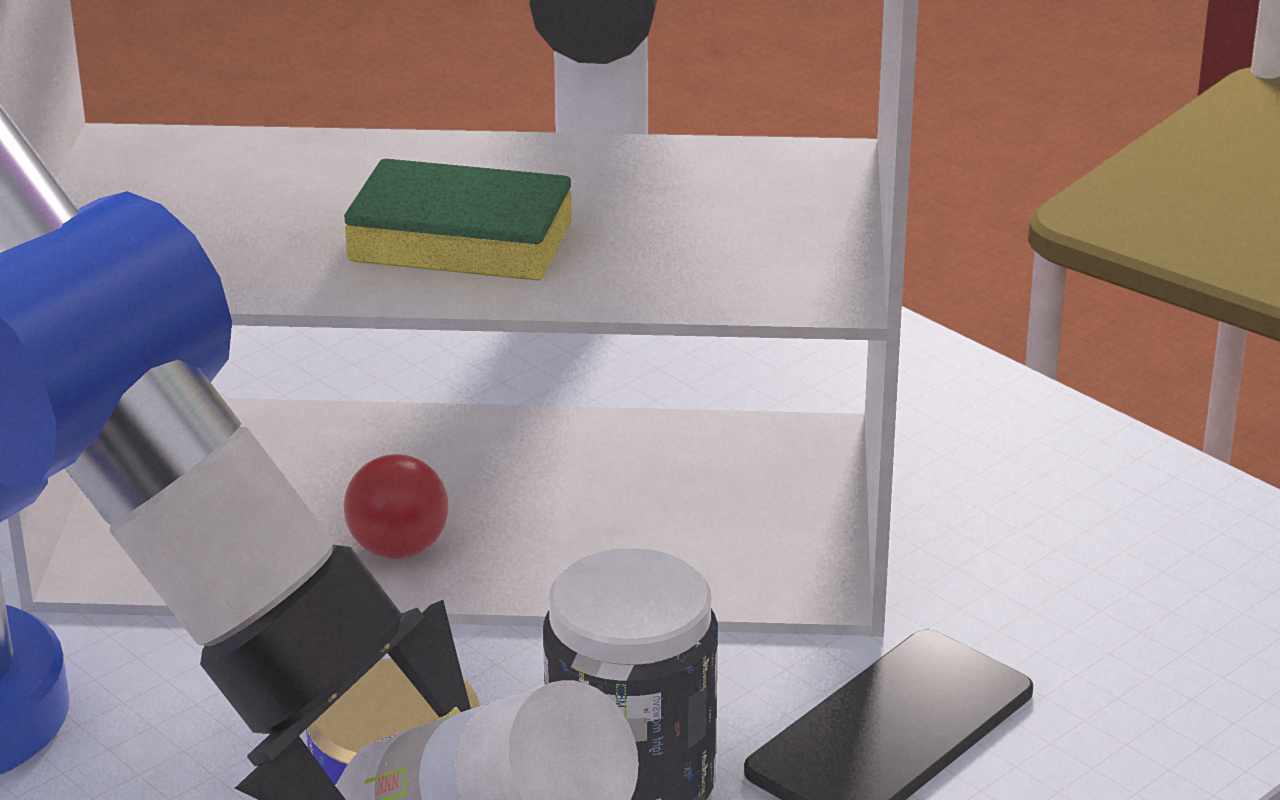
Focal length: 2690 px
Question: How far apart are the jar at 643,659 and the sponge at 459,219 in real space, point to point? Give it in m.
Answer: About 0.26 meters

Question: How far apart are the ball at 396,506 and the phone at 891,724 in real space, point to point? Give it in m.
Answer: About 0.29 meters

Question: How far apart are the point at 442,623 and the point at 245,120 in real space, point to point? Give it in m.
Answer: About 2.41 meters

Question: How far apart are the point at 283,507 and the point at 505,470 in real space, point to point? Give it in m.
Answer: About 0.45 meters

Question: How far apart are the point at 705,439 and the point at 730,616 in real space, point to point? Give it in m.
Answer: About 0.17 meters

Question: More than 0.75 meters between the camera and the jar at 643,659? Answer yes or no.
Answer: Yes

